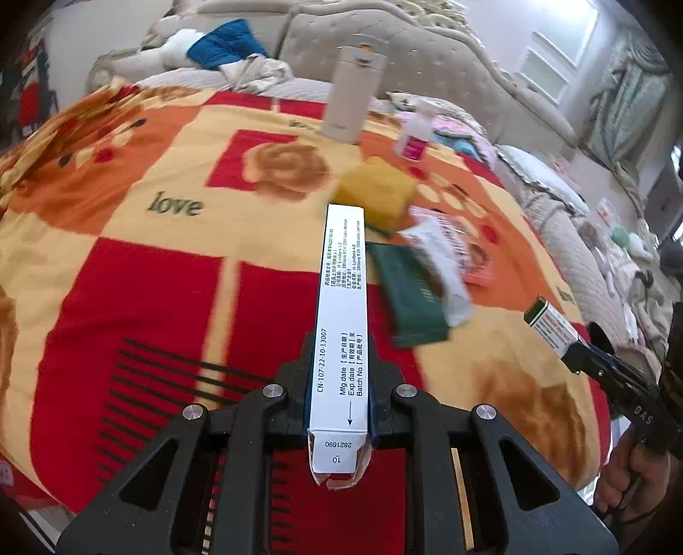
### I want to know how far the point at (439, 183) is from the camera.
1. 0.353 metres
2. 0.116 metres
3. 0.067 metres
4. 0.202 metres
1

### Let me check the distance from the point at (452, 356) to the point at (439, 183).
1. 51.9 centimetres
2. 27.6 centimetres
2

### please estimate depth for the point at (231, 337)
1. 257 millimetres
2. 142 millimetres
2

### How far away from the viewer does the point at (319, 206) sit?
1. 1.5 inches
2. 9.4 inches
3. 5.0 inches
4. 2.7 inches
2

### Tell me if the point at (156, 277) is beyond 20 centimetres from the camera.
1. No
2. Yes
1

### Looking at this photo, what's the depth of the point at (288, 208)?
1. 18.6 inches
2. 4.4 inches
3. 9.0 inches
3

